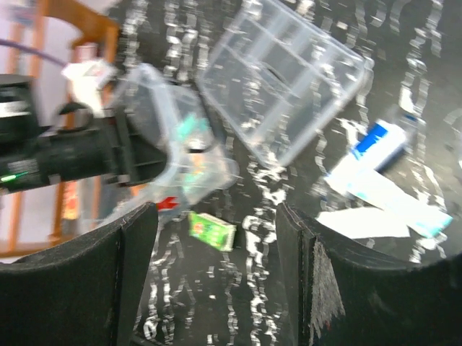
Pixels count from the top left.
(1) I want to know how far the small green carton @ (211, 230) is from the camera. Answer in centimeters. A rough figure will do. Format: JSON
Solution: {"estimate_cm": 39}
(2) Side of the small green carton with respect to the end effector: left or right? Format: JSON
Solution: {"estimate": "left"}
